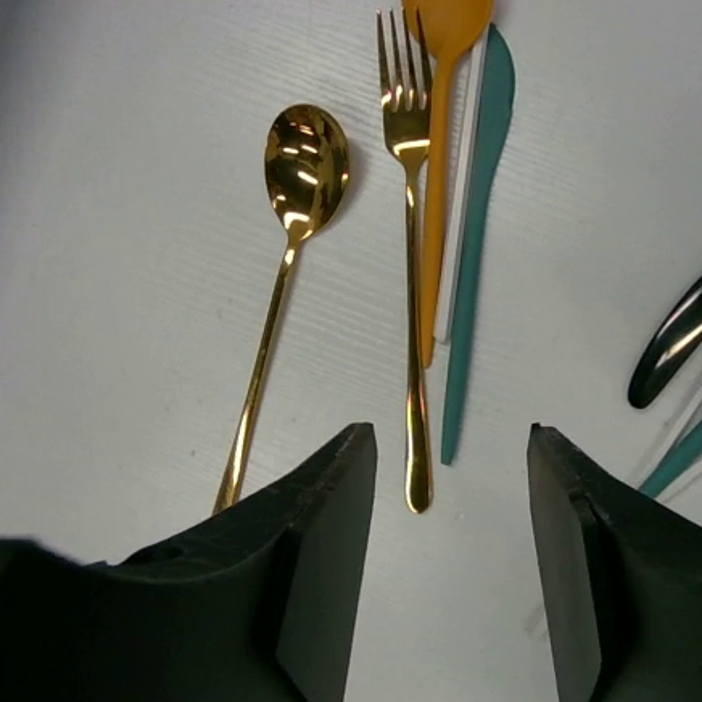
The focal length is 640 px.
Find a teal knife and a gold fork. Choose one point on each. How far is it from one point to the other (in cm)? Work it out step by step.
Teal knife: at (498, 70), depth ≈ 26.7 cm
Gold fork: at (406, 103), depth ≈ 27.1 cm
Offset in the image plane ≈ 4.1 cm
Depth offset = 27.1 − 26.7 = 0.4 cm
Total distance = √(offset in the image plane² + depth offset²) = √(4.1² + 0.4²) = 4.1 cm
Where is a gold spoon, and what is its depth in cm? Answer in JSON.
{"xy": [309, 150], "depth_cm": 25.9}
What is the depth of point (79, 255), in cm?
30.2
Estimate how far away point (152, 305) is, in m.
0.297
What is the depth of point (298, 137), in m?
0.258
